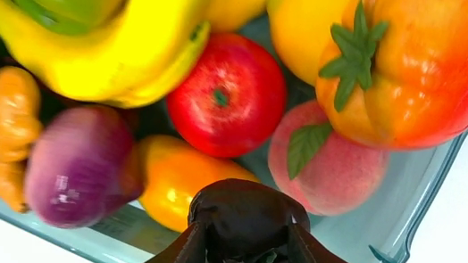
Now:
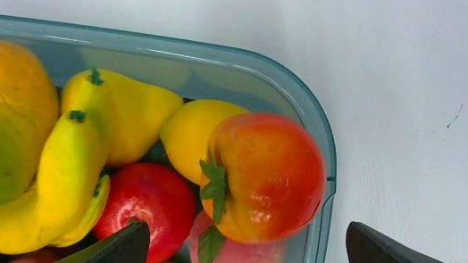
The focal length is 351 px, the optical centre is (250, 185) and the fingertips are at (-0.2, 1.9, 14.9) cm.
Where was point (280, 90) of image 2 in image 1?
out of view
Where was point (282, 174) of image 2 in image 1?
out of view
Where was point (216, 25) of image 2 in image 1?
out of view
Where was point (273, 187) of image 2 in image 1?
[451, 62]
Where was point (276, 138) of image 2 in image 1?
out of view
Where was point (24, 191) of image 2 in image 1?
[103, 22]
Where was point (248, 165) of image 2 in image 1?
[425, 25]
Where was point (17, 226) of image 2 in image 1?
[87, 62]
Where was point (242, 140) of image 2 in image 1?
out of view
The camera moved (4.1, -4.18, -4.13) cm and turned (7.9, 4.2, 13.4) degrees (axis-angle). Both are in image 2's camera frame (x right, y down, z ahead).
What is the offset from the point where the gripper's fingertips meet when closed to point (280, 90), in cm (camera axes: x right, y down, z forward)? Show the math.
Match in image 1: out of view, so can't triangulate
Depth by eye ~ 22.7 cm
Right of the camera = (x - centre x) * depth / focal length = (280 - 250) * 22.7 / 351 = 1.9 cm
Down from the camera = (y - centre y) * depth / focal length = (90 - 185) * 22.7 / 351 = -6.1 cm
From the fingertips = (right, down, depth) - fingertips = (1.9, -6.1, 22.7) - (-0.2, 1.9, 14.9) = (2.1, -8.0, 7.8) cm
Between the fingers? no
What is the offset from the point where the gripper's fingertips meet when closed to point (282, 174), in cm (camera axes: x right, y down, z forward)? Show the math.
Match in image 1: out of view, so can't triangulate
Depth by eye ~ 17.7 cm
Right of the camera = (x - centre x) * depth / focal length = (282 - 250) * 17.7 / 351 = 1.6 cm
Down from the camera = (y - centre y) * depth / focal length = (174 - 185) * 17.7 / 351 = -0.6 cm
From the fingertips = (right, down, depth) - fingertips = (1.6, -0.6, 17.7) - (-0.2, 1.9, 14.9) = (1.8, -2.5, 2.8) cm
Between the fingers? no
